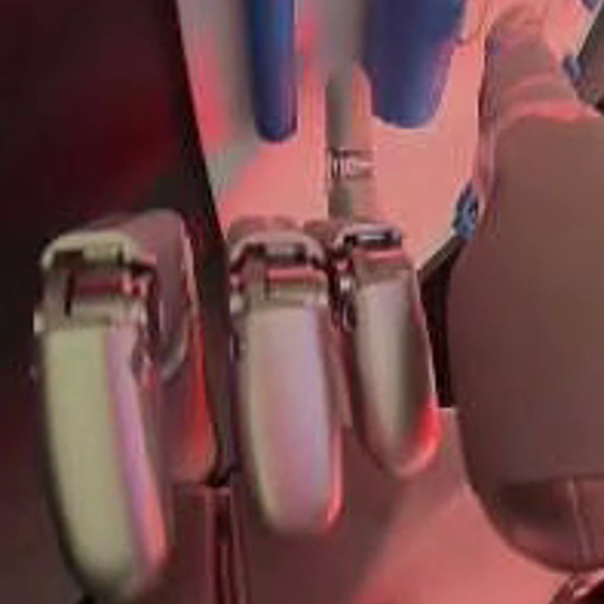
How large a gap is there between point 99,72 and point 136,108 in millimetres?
16

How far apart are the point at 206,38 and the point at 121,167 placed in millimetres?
43

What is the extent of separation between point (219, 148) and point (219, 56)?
0.029 metres

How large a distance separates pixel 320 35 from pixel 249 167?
4.7 cm

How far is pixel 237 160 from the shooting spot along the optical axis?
0.148 m

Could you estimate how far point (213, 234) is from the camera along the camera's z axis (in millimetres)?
175

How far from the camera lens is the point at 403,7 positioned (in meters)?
0.105

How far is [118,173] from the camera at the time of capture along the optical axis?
0.126m

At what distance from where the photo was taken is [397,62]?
0.123 meters

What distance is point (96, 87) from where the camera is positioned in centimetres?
10.3

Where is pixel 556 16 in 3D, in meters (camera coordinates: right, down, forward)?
(0.166, -0.152, 0.211)

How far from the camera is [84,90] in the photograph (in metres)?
0.101

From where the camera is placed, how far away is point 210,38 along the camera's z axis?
10.7 cm

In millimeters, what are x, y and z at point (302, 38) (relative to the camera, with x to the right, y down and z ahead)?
(-3, -67, 124)

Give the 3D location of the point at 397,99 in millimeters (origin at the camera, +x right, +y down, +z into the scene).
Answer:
(32, -57, 136)

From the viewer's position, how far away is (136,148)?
4.89 inches

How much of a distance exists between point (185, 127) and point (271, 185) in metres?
0.047
